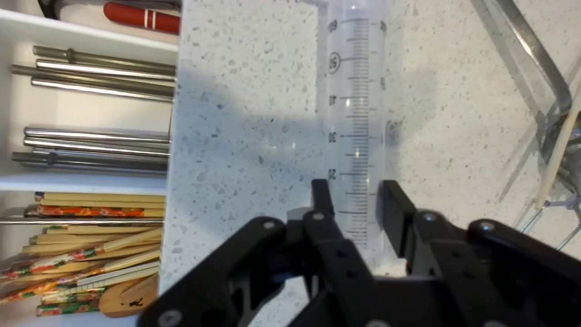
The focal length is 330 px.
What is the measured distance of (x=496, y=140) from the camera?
0.260 metres

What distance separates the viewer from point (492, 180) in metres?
0.262

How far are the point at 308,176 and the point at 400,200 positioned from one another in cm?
6.7

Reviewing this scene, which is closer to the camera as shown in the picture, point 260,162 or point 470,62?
point 260,162

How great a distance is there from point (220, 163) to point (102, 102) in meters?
0.176

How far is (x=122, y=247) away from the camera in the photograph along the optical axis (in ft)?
0.945

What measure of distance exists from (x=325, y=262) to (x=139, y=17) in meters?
0.279

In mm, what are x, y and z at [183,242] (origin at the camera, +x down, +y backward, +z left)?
(40, -171, 56)

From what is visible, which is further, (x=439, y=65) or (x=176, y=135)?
(x=439, y=65)

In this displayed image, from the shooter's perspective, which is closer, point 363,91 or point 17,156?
point 363,91

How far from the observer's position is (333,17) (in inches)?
6.75

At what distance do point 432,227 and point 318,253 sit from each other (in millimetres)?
48

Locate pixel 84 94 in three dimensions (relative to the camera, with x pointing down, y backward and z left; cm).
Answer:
(-6.0, -28.2, 17.6)

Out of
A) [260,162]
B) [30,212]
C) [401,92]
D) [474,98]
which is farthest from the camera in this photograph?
[30,212]

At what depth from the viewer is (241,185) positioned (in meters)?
0.182

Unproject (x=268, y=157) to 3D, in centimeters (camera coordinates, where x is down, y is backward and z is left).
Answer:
(-0.4, -18.7, 1.4)

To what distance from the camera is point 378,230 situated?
0.165 meters

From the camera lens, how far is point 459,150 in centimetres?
24.7

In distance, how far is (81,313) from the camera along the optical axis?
0.282 m

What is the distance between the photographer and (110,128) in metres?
0.291

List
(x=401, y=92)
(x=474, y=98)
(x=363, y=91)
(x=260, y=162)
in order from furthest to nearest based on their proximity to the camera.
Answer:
(x=474, y=98) > (x=401, y=92) > (x=260, y=162) > (x=363, y=91)

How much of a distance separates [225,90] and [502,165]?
22.3cm

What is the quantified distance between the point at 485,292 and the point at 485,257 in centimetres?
4.2
